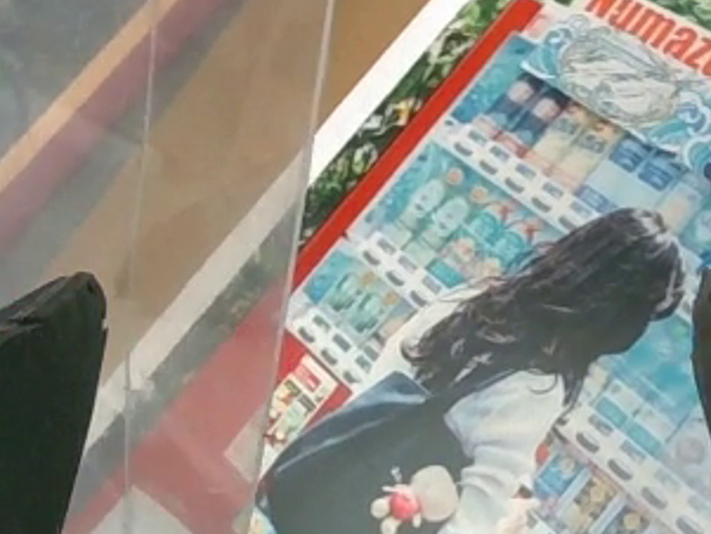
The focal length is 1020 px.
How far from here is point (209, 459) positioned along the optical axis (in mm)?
352

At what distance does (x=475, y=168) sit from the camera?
346 millimetres

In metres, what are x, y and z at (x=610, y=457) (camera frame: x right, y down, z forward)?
(0.073, 0.053, 0.291)

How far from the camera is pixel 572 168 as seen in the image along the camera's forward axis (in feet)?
1.08

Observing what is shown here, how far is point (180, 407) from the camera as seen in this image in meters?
0.37

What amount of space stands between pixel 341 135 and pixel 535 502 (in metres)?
0.15

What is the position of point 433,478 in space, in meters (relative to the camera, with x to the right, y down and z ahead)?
(0.024, 0.063, 0.314)

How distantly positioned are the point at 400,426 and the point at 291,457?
0.04 m

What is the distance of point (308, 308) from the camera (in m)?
0.36

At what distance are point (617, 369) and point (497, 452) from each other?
0.142 ft

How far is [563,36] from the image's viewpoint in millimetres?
349

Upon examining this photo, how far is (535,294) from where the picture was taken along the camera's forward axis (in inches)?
12.59

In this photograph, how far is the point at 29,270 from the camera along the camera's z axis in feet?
1.43

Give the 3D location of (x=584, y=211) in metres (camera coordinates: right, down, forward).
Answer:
(0.073, -0.018, 0.322)

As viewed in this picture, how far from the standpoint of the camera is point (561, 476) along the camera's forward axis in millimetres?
296

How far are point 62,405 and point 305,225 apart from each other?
0.780 ft
